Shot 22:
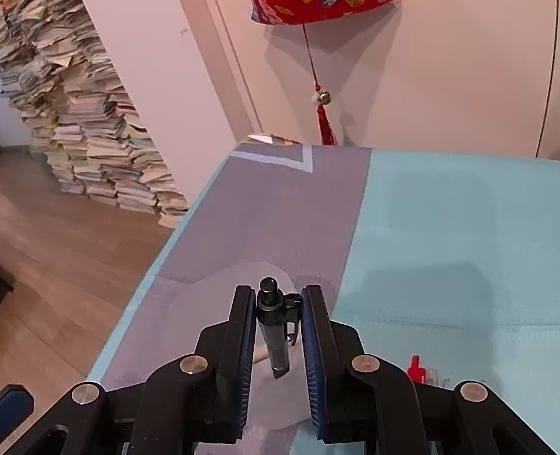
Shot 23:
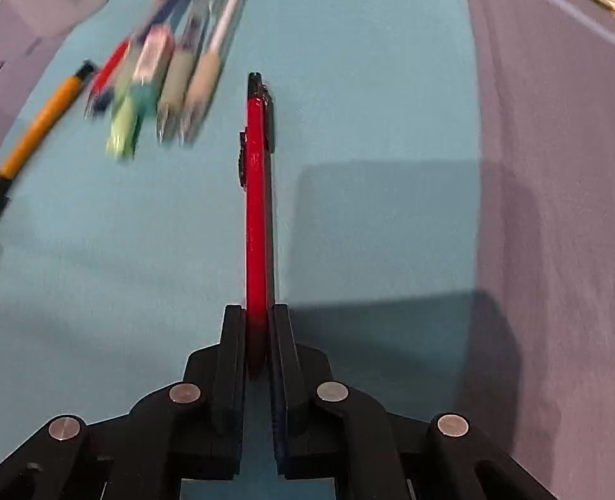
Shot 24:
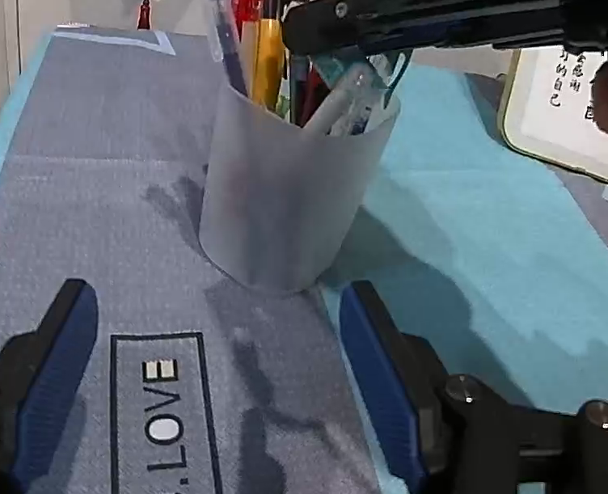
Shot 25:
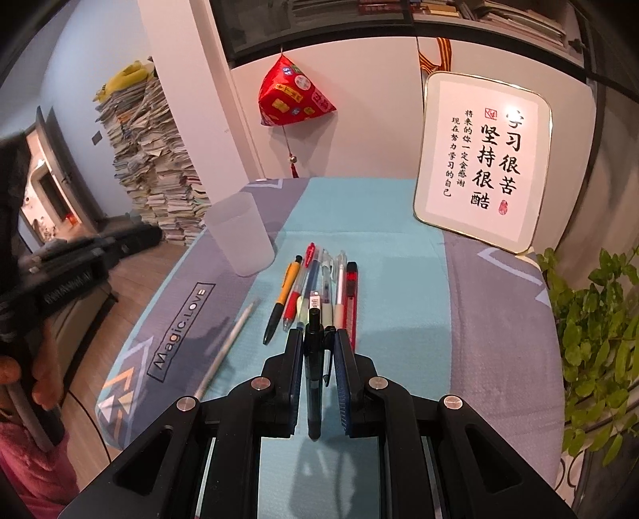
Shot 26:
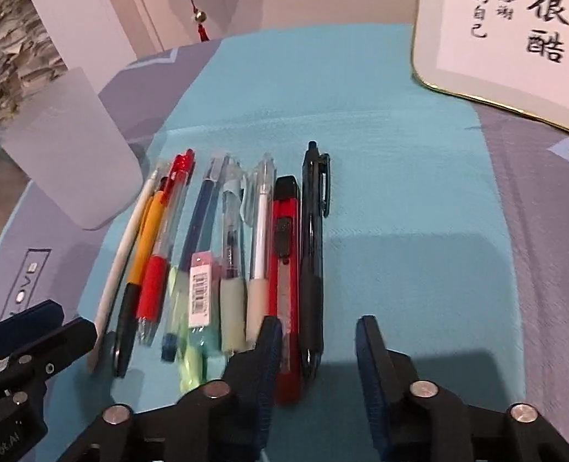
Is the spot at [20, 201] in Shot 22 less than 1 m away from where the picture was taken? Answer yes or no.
no
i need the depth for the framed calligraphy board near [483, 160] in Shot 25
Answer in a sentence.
The framed calligraphy board near [483, 160] in Shot 25 sits 0.26 m from the camera.
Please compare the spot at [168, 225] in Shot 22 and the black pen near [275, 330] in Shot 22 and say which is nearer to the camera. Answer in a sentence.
Weighing the spot at [168, 225] in Shot 22 against the black pen near [275, 330] in Shot 22 for camera distance, the nearer is the black pen near [275, 330] in Shot 22.
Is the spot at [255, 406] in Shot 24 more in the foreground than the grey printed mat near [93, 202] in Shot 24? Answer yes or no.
yes
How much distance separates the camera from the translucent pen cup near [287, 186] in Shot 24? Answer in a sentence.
The range from the camera to the translucent pen cup near [287, 186] in Shot 24 is 0.19 m.
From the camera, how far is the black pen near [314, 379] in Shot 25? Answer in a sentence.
The z-distance from the camera to the black pen near [314, 379] in Shot 25 is 0.12 m.
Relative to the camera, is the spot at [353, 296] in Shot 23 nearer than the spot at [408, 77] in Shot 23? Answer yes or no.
yes
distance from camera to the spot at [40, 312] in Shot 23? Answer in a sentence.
The scene depth at the spot at [40, 312] in Shot 23 is 0.14 m.
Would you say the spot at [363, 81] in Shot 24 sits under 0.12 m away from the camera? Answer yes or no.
no
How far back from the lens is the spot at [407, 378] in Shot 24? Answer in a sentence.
Relative to the camera, the spot at [407, 378] in Shot 24 sits at a depth of 0.09 m.
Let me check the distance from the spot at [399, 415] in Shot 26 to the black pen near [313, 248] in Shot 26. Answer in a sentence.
The black pen near [313, 248] in Shot 26 lies at a distance from the spot at [399, 415] in Shot 26 of about 0.10 m.
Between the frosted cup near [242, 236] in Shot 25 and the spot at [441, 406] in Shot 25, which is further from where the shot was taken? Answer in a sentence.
Of the spot at [441, 406] in Shot 25 and the frosted cup near [242, 236] in Shot 25, the one sitting further away is the frosted cup near [242, 236] in Shot 25.
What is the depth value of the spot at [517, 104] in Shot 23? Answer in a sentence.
The spot at [517, 104] in Shot 23 sits 0.15 m from the camera.
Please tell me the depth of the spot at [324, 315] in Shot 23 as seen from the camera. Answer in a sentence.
In camera coordinates, the spot at [324, 315] in Shot 23 has a depth of 0.13 m.
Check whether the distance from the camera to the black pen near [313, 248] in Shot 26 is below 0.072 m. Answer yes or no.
no
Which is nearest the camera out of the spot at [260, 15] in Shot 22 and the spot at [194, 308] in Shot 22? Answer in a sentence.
Looking at the spot at [260, 15] in Shot 22 and the spot at [194, 308] in Shot 22, the camera sits closer to the spot at [194, 308] in Shot 22.
